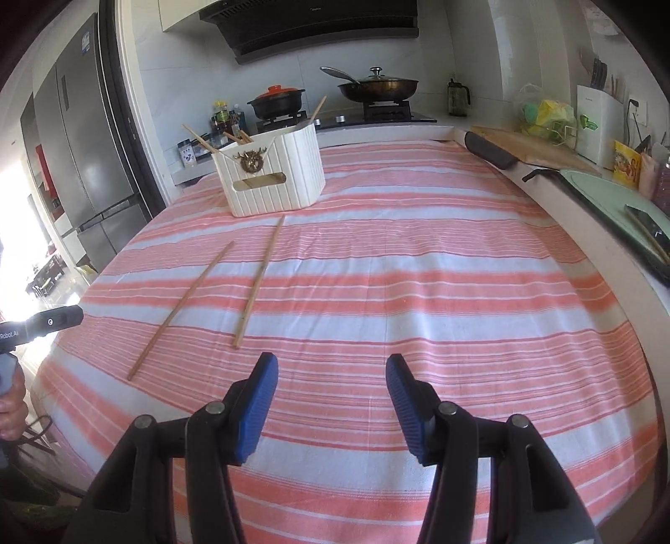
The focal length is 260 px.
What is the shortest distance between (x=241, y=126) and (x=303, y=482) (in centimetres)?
146.1

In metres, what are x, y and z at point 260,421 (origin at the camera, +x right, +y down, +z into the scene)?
(-0.025, 0.048, 0.082)

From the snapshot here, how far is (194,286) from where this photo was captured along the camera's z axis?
29.3 cm

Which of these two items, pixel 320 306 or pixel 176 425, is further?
pixel 320 306

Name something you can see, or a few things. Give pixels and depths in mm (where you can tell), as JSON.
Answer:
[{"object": "cutting board", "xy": [528, 144], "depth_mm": 350}, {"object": "cream ribbed utensil holder", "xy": [271, 176], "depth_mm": 368}, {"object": "knife block", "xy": [599, 121]}]

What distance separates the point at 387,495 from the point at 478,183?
0.482 meters

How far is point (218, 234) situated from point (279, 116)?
2.650 ft

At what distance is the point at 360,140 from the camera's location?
2.279 feet

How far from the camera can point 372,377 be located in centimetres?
17.2

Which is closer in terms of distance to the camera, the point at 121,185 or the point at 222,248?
the point at 222,248

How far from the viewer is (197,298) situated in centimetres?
27.2

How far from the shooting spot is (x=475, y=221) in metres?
0.294

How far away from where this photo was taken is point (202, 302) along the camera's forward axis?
0.266 m

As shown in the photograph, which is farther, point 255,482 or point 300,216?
point 300,216

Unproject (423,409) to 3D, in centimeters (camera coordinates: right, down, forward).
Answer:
(3.0, 3.9, 7.4)

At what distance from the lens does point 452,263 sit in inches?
9.57

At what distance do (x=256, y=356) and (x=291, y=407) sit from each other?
0.189 feet

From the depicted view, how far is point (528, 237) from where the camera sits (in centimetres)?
25.3
